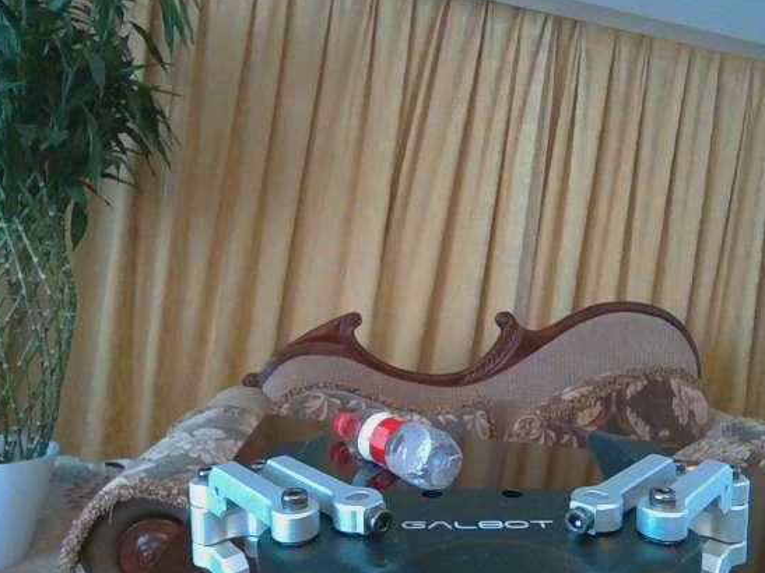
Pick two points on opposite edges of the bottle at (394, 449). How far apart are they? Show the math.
True span ~ 5.7 cm
Opposite edges: (385, 468), (408, 421)
Span in the image = sqrt((408 - 385)**2 + (468 - 421)**2) = 52 px
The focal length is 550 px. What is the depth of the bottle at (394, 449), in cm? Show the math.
Depth = focal length * true span / span in the image = 550 * 5.7 / 52 = 60.3 cm
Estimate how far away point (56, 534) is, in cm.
184.7
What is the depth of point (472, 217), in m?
2.520
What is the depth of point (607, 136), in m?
2.623
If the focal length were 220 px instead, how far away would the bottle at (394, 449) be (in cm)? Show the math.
Depth = focal length * true span / span in the image = 220 * 5.7 / 52 = 24.1 cm
